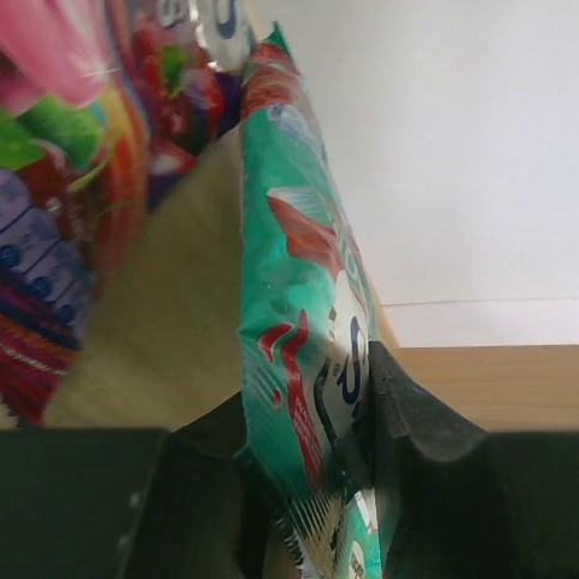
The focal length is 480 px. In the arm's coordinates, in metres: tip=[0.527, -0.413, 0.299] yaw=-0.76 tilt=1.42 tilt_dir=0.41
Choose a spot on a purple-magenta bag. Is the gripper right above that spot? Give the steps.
Purple-magenta bag: pixel (29, 253)
Where the gripper would land: (200, 357)
Gap right in the image: about -0.080 m
Gap up in the image: about 0.009 m
Image right, in the arm's axes = (cos(yaw), sin(yaw)) = (cos(-0.76), sin(-0.76)) = (0.725, -0.689)
Image up, in the arm's axes = (-sin(yaw), cos(yaw)) = (0.689, 0.725)
Move = gap right * image right + gap up * image up = -0.080 * (0.725, -0.689) + 0.009 * (0.689, 0.725) = (-0.052, 0.062) m
New position = tip + move = (0.527, -0.413) + (-0.052, 0.062) = (0.475, -0.351) m
Length of the move = sqrt((-0.052)^2 + 0.062^2) = 0.081 m
Lined up (within 0.02 m)? 0.081 >= 0.02, so no
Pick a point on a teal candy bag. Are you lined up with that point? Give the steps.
Teal candy bag: pixel (299, 302)
Where the gripper would land: (200, 357)
Gap right in the image: about -0.061 m (as if seen from straight overhead; perspective puts the point's pixel right of the landing spot)
Gap up in the image: about 0.000 m
Image right, in the arm's axes = (cos(yaw), sin(yaw)) = (cos(-0.76), sin(-0.76)) = (0.725, -0.689)
Image up, in the arm's axes = (-sin(yaw), cos(yaw)) = (0.689, 0.725)
Move = gap right * image right + gap up * image up = -0.061 * (0.725, -0.689) + 0.000 * (0.689, 0.725) = (-0.044, 0.042) m
New position = tip + move = (0.527, -0.413) + (-0.044, 0.042) = (0.483, -0.371) m
Length of the move = sqrt((-0.044)^2 + 0.042^2) = 0.061 m
Lined up (within 0.02 m)? 0.061 >= 0.02, so no
